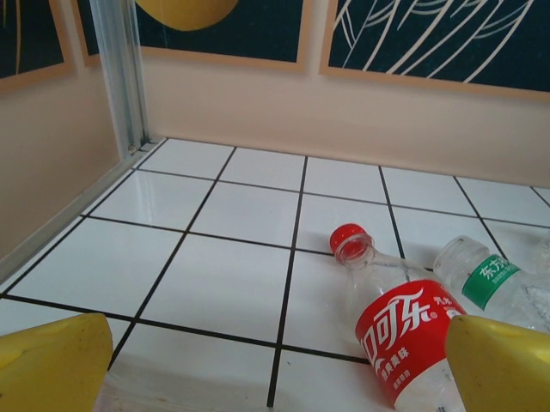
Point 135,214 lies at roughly 33 cm from the camera.
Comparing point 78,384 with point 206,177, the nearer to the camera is point 78,384.
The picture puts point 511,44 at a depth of 40 cm.
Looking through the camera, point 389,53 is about 43 cm away.
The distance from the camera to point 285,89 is 47 cm.
